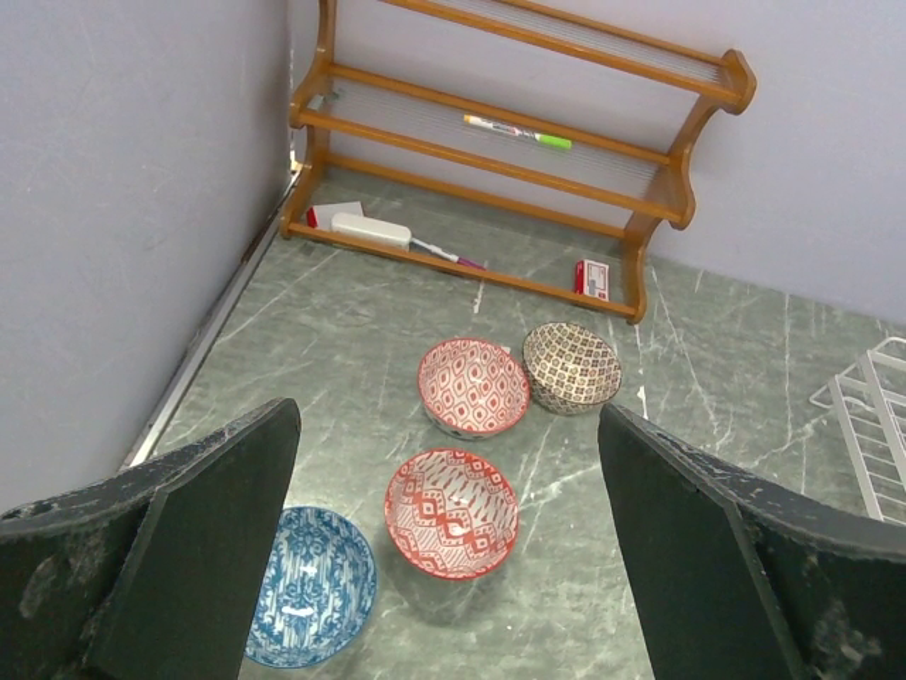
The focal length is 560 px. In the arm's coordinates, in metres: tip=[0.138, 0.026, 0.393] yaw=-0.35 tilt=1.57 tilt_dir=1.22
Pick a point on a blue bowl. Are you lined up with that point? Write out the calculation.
Blue bowl: pixel (319, 588)
Spot straight below the gripper: (349, 670)
Error right in the picture: about -0.033 m
Error up in the picture: about 0.057 m
Picture right, in the arm's axes = (cos(yaw), sin(yaw)) = (cos(-0.35), sin(-0.35)) = (0.939, -0.343)
Picture up, in the arm's axes = (-sin(yaw), cos(yaw)) = (0.343, 0.939)
Move = error right * picture right + error up * picture up = -0.033 * (0.939, -0.343) + 0.057 * (0.343, 0.939) = (-0.011, 0.065) m
Target = tip + move = (0.138, 0.026) + (-0.011, 0.065) = (0.127, 0.091) m
Length of the move = sqrt((-0.011)^2 + 0.065^2) = 0.066 m
Lined up (within 0.02 m)? 0.066 >= 0.02, so no
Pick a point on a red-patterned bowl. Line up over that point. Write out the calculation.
Red-patterned bowl: pixel (450, 509)
Spot straight below the gripper: (349, 670)
Error right in the picture: about 0.079 m
Error up in the picture: about 0.137 m
Picture right, in the arm's axes = (cos(yaw), sin(yaw)) = (cos(-0.35), sin(-0.35)) = (0.939, -0.343)
Picture up, in the arm's axes = (-sin(yaw), cos(yaw)) = (0.343, 0.939)
Move = error right * picture right + error up * picture up = 0.079 * (0.939, -0.343) + 0.137 * (0.343, 0.939) = (0.121, 0.102) m
Target = tip + move = (0.138, 0.026) + (0.121, 0.102) = (0.259, 0.128) m
Length of the move = sqrt(0.121^2 + 0.102^2) = 0.158 m
Lined up to begin with (within 0.02 m)? 0.158 >= 0.02, so no
